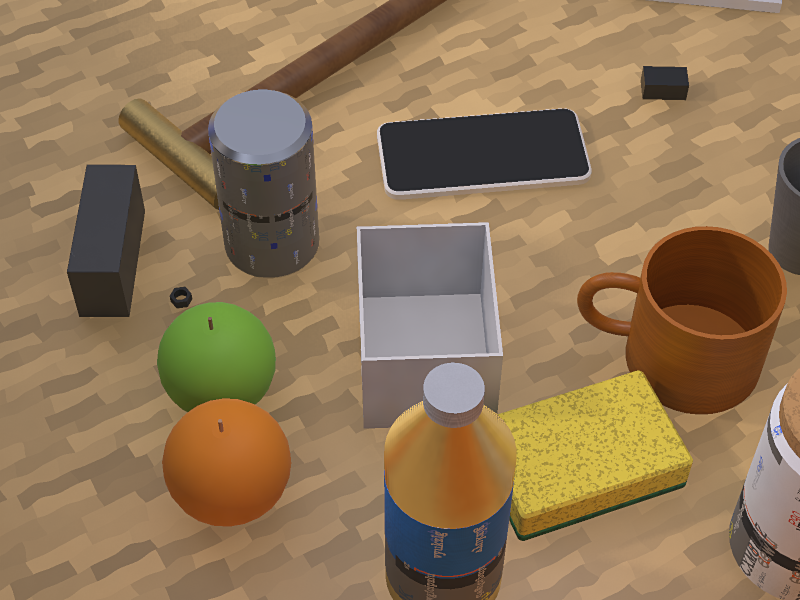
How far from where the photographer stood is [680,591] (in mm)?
873

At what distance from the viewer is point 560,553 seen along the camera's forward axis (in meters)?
0.888

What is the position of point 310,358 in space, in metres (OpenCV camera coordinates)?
(-0.059, 0.039, 0.975)

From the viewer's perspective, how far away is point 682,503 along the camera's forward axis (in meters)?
0.909

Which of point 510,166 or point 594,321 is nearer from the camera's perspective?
point 594,321

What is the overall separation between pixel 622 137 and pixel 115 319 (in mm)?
395

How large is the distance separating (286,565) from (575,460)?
0.605 ft

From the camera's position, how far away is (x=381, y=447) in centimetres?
93.3

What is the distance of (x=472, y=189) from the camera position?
1.058 meters

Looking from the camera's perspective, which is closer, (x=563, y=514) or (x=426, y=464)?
(x=426, y=464)

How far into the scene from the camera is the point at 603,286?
92.9cm

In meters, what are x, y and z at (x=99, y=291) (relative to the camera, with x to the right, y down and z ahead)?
(-0.198, -0.006, 0.973)

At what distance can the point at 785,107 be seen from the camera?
1.118m

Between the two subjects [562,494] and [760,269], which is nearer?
[562,494]

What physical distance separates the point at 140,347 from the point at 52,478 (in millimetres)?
110

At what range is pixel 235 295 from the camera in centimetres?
100.7

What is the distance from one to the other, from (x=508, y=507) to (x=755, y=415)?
0.773 feet
